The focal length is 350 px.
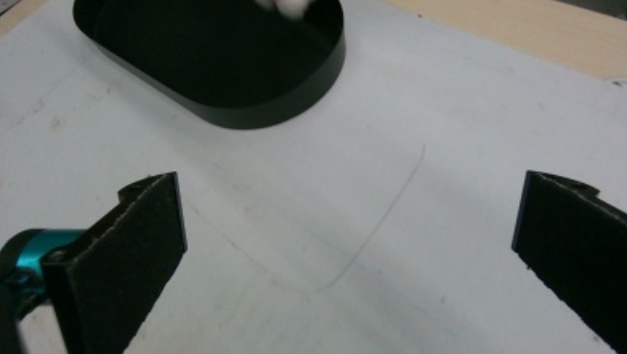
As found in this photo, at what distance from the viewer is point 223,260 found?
9.13 inches

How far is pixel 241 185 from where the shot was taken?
0.834 ft

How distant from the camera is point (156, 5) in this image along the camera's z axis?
0.362 m

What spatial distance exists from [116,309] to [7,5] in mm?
2004

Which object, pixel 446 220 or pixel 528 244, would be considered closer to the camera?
pixel 528 244

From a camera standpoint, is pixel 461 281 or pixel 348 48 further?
pixel 348 48

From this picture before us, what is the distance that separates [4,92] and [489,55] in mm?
460

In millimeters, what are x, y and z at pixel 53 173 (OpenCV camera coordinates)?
(-220, -3, 291)

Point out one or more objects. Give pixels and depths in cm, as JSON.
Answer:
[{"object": "tray", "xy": [244, 112], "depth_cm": 25.1}]

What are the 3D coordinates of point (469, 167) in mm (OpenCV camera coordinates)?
(102, -6, 229)

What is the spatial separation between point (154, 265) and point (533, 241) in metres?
0.092

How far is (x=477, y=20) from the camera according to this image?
29.2cm

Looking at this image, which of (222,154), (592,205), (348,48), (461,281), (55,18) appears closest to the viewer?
(592,205)

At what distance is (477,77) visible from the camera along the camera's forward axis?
0.847 feet

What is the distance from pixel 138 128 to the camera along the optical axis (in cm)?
29.6

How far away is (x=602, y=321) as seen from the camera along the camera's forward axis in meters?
0.072

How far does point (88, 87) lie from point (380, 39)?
277 millimetres

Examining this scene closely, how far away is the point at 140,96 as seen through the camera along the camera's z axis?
312 mm
